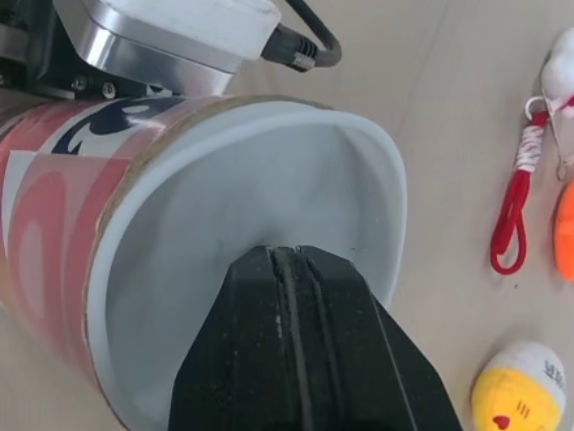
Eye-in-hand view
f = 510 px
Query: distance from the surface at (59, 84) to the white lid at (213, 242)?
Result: It's about 3.0 inches.
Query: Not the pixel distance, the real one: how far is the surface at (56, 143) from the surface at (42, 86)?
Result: About 1.6 inches.
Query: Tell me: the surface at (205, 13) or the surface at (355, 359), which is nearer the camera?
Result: The surface at (355, 359), by the look of it.
